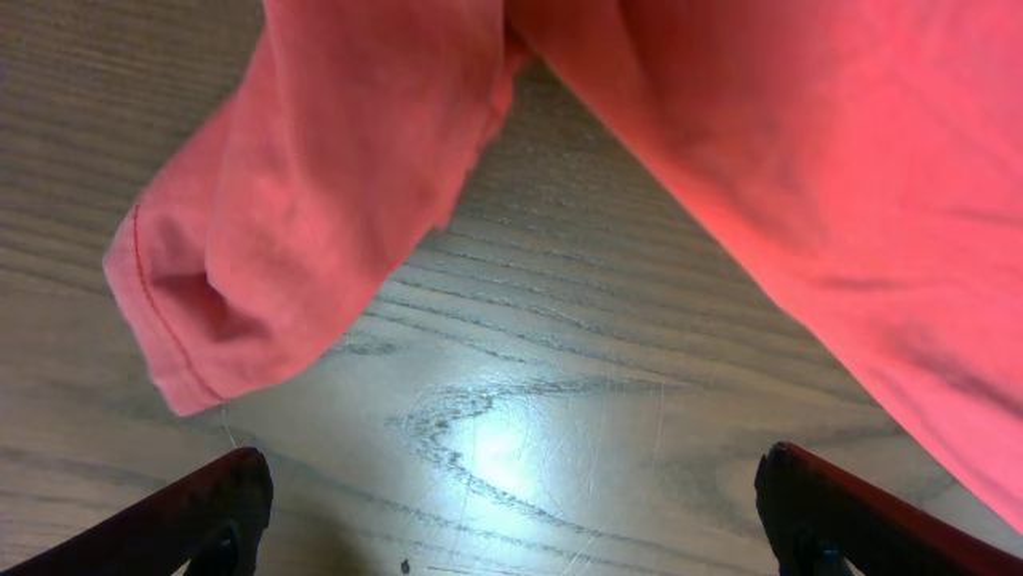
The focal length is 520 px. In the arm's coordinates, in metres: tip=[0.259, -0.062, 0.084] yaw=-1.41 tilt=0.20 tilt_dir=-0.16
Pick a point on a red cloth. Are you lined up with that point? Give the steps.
Red cloth: at (819, 117)
Going straight down, the gripper lands at: (495, 311)
Offset right in the picture ~ 0.109 m
Offset up in the picture ~ 0.070 m
Picture right, in the arm's axes = (cos(yaw), sin(yaw)) = (cos(-1.41), sin(-1.41)) = (0.160, -0.987)
Picture up, in the arm's axes = (-sin(yaw), cos(yaw)) = (0.987, 0.160)
Move = offset right * picture right + offset up * picture up = 0.109 * (0.160, -0.987) + 0.070 * (0.987, 0.160) = (0.087, -0.096) m
Goal = tip + move = (0.259, -0.062) + (0.087, -0.096) = (0.346, -0.158) m
Length of the move = sqrt(0.087**2 + (-0.096)**2) = 0.130 m
Lined up (within 0.02 m)? 0.130 >= 0.02, so no
